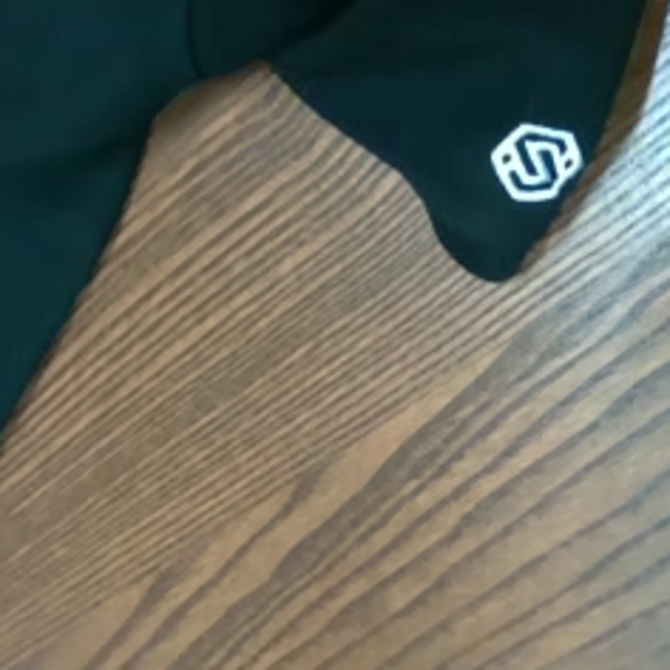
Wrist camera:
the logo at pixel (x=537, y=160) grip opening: 0.017m
